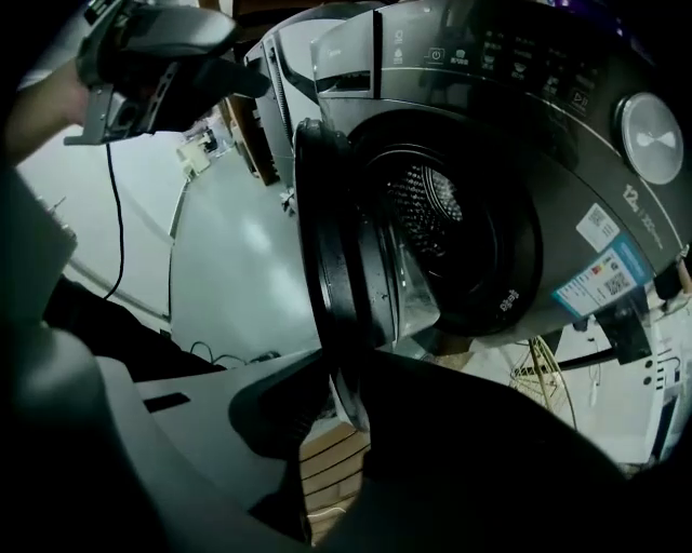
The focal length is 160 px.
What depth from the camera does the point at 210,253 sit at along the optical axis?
1090 mm

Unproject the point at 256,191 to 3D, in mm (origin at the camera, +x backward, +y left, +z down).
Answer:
(-1429, 906, -820)

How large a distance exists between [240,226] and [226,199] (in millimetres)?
700

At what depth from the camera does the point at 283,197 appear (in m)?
1.111

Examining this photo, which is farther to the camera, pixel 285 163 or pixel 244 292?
pixel 244 292

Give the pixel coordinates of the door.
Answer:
[334, 281]

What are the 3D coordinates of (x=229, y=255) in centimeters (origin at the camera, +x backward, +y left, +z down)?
(-104.8, 85.7, -12.9)

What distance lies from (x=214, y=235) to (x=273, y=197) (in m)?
0.626

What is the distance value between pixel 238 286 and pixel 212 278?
0.281 meters

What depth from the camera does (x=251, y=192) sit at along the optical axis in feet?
4.747

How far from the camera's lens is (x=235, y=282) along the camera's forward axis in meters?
0.929

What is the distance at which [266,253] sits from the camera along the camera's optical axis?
3.319 feet

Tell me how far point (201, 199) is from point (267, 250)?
179.6 cm

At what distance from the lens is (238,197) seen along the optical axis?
145.6 cm

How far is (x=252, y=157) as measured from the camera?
46.09 inches

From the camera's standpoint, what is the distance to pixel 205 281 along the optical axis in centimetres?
95.5

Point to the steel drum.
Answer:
[434, 216]
